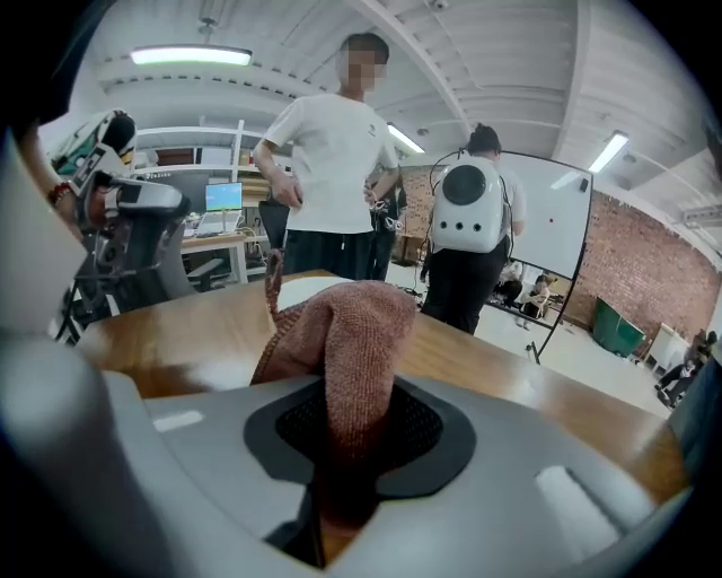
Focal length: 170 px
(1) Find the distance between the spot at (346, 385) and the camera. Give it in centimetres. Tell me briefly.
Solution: From where the picture was taken, the spot at (346, 385) is about 7.6cm away.
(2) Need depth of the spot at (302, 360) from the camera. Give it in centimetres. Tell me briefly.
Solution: The distance between the lens and the spot at (302, 360) is 9.4cm.
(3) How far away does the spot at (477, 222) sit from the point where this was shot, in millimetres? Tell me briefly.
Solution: From the lens, the spot at (477, 222) is about 578mm away.
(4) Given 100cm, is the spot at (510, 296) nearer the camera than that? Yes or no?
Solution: No
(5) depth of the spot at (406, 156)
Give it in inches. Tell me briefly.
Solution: The depth of the spot at (406, 156) is 146.5in.
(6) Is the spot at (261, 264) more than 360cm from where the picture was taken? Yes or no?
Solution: No
